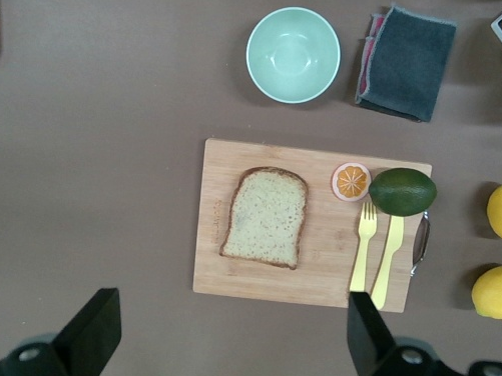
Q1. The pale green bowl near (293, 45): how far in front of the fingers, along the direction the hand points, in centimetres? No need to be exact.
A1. ~38 centimetres

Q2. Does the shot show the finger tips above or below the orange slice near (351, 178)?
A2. Below

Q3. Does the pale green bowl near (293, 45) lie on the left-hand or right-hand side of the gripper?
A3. Right

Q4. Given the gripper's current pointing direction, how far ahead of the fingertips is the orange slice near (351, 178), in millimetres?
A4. ~392 millimetres

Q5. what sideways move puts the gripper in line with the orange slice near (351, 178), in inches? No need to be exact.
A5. 6 inches right

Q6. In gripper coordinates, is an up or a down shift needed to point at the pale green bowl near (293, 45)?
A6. Up

